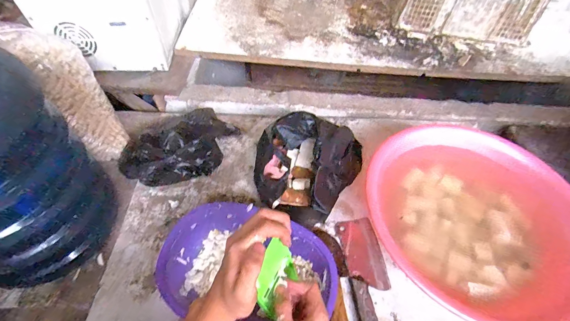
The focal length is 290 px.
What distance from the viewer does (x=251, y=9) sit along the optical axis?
3.602ft

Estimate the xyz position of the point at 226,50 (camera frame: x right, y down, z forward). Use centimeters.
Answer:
(-18.2, -34.4, 91.4)

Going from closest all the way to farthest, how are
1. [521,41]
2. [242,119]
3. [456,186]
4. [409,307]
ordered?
1. [409,307]
2. [456,186]
3. [242,119]
4. [521,41]

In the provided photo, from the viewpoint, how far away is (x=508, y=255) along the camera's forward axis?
56.2 centimetres

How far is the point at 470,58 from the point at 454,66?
90mm

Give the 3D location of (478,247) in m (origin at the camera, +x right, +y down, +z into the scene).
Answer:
(0.372, 0.167, 0.561)

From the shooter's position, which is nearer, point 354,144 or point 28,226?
point 28,226

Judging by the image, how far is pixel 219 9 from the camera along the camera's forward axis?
1.073 m

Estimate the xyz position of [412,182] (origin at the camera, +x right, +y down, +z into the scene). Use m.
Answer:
(0.280, 0.048, 0.643)

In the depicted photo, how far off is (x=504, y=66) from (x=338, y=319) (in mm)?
951

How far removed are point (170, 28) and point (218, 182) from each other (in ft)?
1.752

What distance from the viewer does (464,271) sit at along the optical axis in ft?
1.746

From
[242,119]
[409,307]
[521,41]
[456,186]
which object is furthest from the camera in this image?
[521,41]

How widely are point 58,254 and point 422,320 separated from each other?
0.653 metres

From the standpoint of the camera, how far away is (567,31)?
1259 mm

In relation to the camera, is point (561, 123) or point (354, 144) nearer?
point (354, 144)

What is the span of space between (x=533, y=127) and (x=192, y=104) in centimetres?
97.0

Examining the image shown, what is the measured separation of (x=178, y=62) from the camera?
909mm

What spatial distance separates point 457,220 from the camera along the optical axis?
598mm

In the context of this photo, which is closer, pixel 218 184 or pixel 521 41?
pixel 218 184

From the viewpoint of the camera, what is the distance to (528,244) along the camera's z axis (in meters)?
0.568

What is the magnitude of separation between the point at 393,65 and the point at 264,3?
56.2cm

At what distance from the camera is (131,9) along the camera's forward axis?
728 mm
